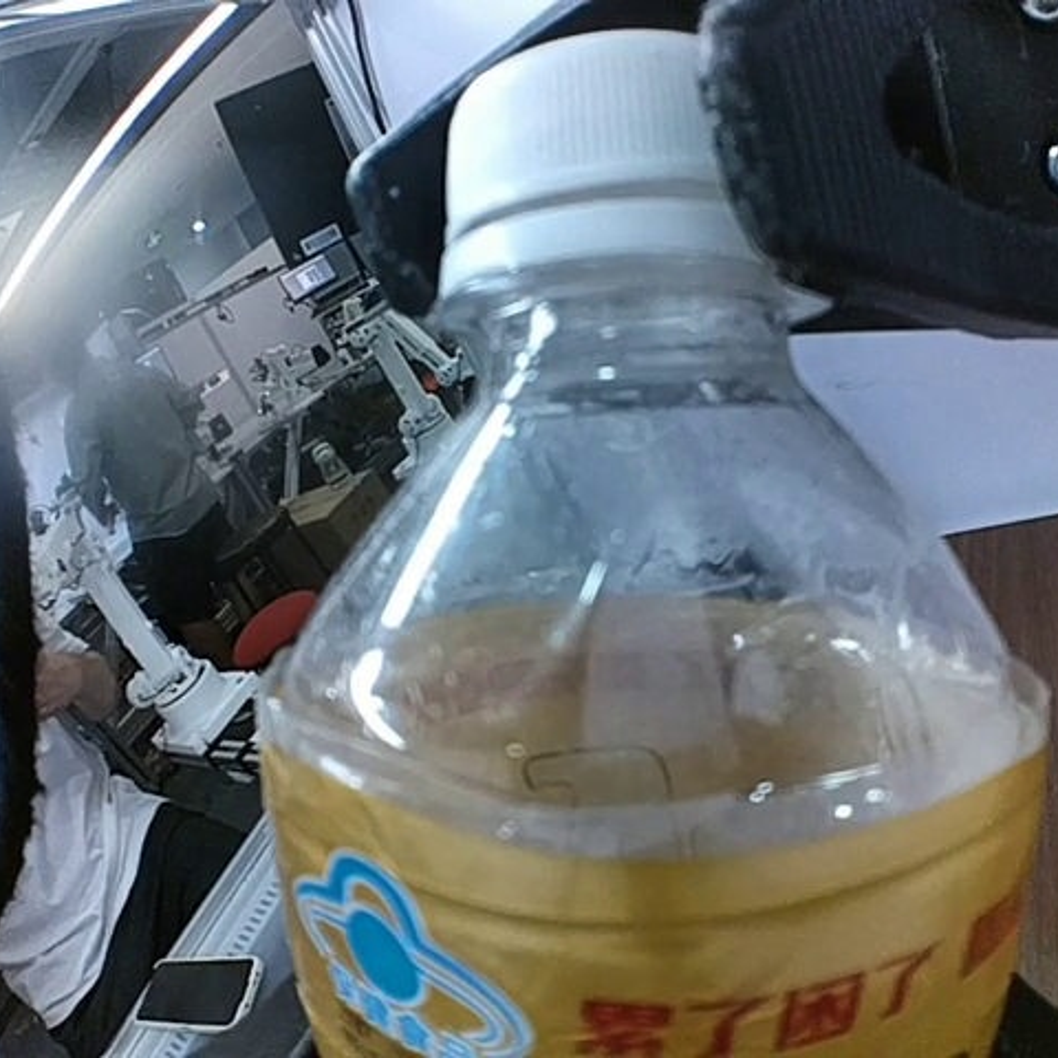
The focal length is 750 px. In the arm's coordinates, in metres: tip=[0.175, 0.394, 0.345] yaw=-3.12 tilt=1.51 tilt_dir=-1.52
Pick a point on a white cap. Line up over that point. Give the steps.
White cap: pixel (580, 155)
Where the gripper would land: below the picture
Gap right in the picture: about 0.028 m
Gap up in the picture: about 0.007 m
Picture right, in the arm's axes = (cos(yaw), sin(yaw)) = (cos(-3.12), sin(-3.12)) = (-1.000, -0.022)
Picture up, in the arm's axes = (-sin(yaw), cos(yaw)) = (0.022, -1.000)
Move = gap right * picture right + gap up * picture up = 0.028 * (-1.000, -0.022) + 0.007 * (0.022, -1.000) = (-0.028, -0.008) m
Target = tip + move = (0.175, 0.394) + (-0.028, -0.008) = (0.147, 0.386) m
Distance to move = sqrt((-0.028)^2 + (-0.008)^2) = 0.029 m
Lined up before the move (within 0.02 m)? 0.029 >= 0.02, so no
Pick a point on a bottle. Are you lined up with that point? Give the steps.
Bottle: pixel (655, 739)
Where the gripper would land: below the picture
Gap right in the picture: about 0.020 m
Gap up in the picture: about -0.019 m, after correcting for the viewing angle (in raw pixels, the point is above the landing spot)
Picture right, in the arm's axes = (cos(yaw), sin(yaw)) = (cos(-3.12), sin(-3.12)) = (-1.000, -0.022)
Picture up, in the arm's axes = (-sin(yaw), cos(yaw)) = (0.022, -1.000)
Move = gap right * picture right + gap up * picture up = 0.020 * (-1.000, -0.022) + (-0.019) * (0.022, -1.000) = (-0.020, 0.019) m
Target = tip + move = (0.175, 0.394) + (-0.020, 0.019) = (0.155, 0.413) m
Distance to move = sqrt((-0.020)^2 + 0.019^2) = 0.028 m
Lined up (within 0.02 m)? 0.028 >= 0.02, so no
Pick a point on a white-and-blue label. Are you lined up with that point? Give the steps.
White-and-blue label: pixel (360, 904)
Where the gripper would land: below the picture
Gap right in the picture: about -0.006 m
Gap up in the picture: about -0.027 m, after correcting for the viewing angle (in raw pixels, the point is above the landing spot)
Picture right, in the arm's axes = (cos(yaw), sin(yaw)) = (cos(-3.12), sin(-3.12)) = (-1.000, -0.022)
Picture up, in the arm's axes = (-sin(yaw), cos(yaw)) = (0.022, -1.000)
Move = gap right * picture right + gap up * picture up = -0.006 * (-1.000, -0.022) + (-0.027) * (0.022, -1.000) = (0.005, 0.027) m
Target = tip + move = (0.175, 0.394) + (0.005, 0.027) = (0.180, 0.421) m
Distance to move = sqrt(0.005^2 + 0.027^2) = 0.027 m
Lined up (within 0.02 m)? 0.027 >= 0.02, so no
